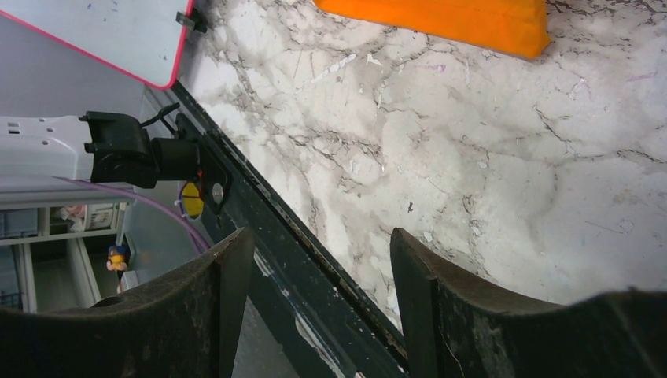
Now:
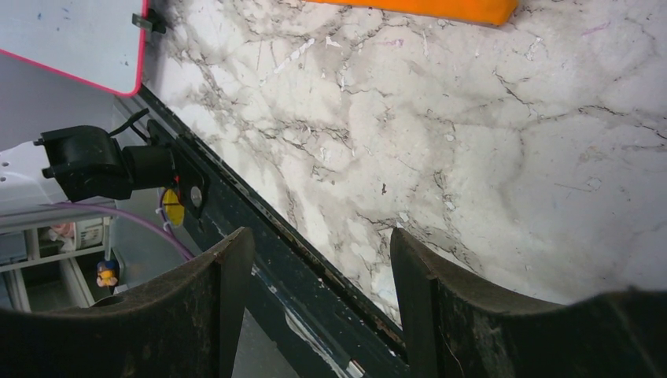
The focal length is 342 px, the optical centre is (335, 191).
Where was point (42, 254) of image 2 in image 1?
[51, 232]
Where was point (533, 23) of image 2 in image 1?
[579, 64]
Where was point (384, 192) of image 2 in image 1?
[410, 210]
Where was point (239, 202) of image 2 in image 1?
[260, 204]
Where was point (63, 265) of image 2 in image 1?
[70, 245]
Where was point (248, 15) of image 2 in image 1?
[290, 24]
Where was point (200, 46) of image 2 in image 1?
[238, 48]
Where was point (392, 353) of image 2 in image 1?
[400, 369]
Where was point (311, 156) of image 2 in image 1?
[340, 167]
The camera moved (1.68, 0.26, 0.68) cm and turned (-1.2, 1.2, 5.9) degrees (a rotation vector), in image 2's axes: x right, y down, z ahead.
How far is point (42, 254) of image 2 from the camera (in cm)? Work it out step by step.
Match in image 1: (51, 232)
Lens distortion: small
Without the rotation = (51, 232) rotated by (1.2, -1.2, -5.9) degrees = (45, 255)
Parallax in x = 45 - 42 = 3 px, too small to triangulate
Estimated depth ≈ 208.8 cm
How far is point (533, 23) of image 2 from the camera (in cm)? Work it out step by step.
Match in image 1: (579, 64)
Lens distortion: small
Without the rotation = (579, 64) rotated by (1.2, -1.2, -5.9) degrees = (556, 34)
Parallax in x = 556 - 533 = 23 px
Pixels from centre = 556 - 335 = 221 px
Depth = (focal length · move right - pixels from centre · move ahead) / parallax = (342 · 1.68 - 221 · 0.68) / 23 = (574.56 - 150.28) / 23 = 424.28 / 23 = 18.4 cm
